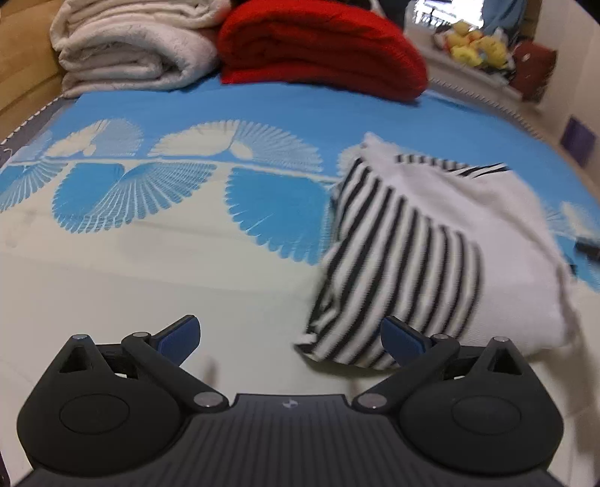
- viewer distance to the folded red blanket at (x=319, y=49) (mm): 554
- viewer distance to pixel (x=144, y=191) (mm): 327
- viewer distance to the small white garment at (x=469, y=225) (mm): 226
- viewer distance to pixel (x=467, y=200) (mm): 256
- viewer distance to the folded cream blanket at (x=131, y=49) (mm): 509
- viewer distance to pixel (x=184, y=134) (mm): 433
